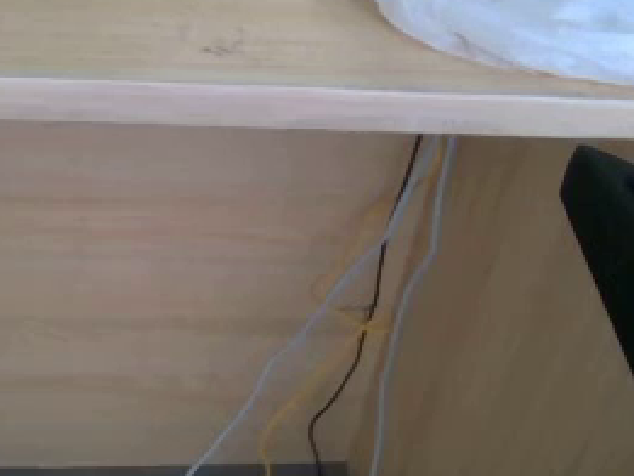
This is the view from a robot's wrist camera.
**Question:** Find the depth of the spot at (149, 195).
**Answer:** It's roughly 92.4 centimeters from the lens.

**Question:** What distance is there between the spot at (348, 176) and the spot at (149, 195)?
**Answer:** That's roughly 23.7 centimeters.

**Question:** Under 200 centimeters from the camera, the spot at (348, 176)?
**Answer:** Yes.

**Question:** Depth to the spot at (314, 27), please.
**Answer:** About 35.6 centimeters.

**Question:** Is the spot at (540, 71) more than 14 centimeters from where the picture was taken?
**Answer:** Yes.

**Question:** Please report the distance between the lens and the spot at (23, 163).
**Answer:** Looks like 86.4 centimeters.

